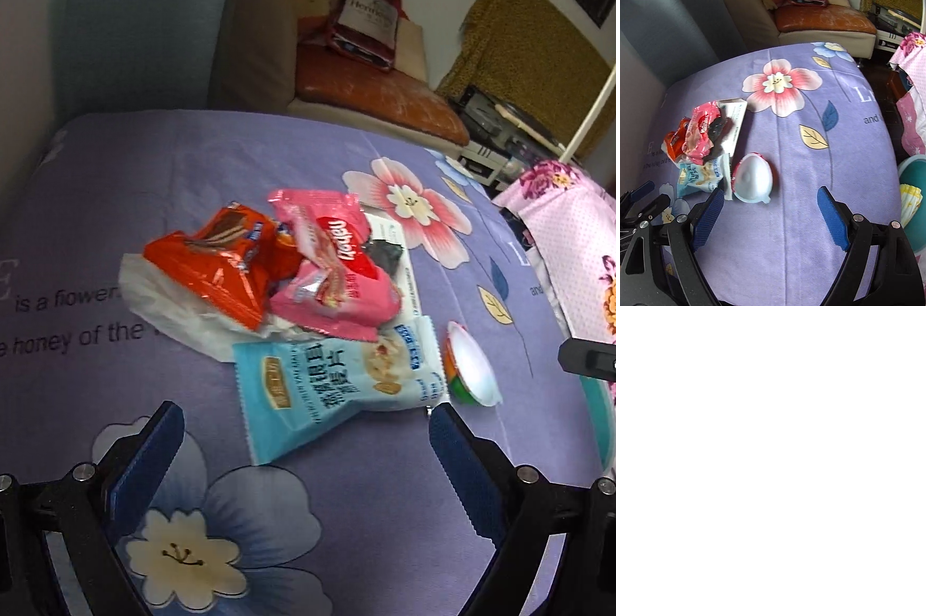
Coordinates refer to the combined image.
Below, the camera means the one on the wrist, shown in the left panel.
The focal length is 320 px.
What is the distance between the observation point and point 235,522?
0.141 metres

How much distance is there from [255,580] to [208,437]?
87mm

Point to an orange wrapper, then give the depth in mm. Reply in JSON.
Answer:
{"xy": [213, 264], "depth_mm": 170}

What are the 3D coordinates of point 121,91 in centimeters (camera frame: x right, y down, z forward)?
(-24.7, -29.2, 30.7)

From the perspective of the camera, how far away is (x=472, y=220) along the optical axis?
0.366 metres

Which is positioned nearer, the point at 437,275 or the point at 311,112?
the point at 437,275

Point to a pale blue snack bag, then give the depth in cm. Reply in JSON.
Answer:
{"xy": [328, 388], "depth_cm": 17.5}

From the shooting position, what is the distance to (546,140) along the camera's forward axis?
1.075 meters

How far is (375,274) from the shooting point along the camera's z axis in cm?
20.3

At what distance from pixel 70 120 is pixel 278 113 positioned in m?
0.647

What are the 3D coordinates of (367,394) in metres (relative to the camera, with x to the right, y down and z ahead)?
(0.032, 0.046, 0.168)

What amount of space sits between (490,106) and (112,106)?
186.4 centimetres

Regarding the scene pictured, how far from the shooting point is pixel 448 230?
13.02 inches

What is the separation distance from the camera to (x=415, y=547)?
6.10 inches

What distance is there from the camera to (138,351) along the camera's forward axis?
0.176 metres

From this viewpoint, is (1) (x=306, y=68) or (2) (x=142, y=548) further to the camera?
(1) (x=306, y=68)

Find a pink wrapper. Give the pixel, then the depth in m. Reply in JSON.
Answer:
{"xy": [340, 272], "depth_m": 0.194}

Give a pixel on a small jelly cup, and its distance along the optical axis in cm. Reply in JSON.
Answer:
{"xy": [468, 367], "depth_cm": 21.1}

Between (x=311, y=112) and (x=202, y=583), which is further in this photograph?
(x=311, y=112)

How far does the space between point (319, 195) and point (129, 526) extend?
0.227 m

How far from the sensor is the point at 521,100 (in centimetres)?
117.2
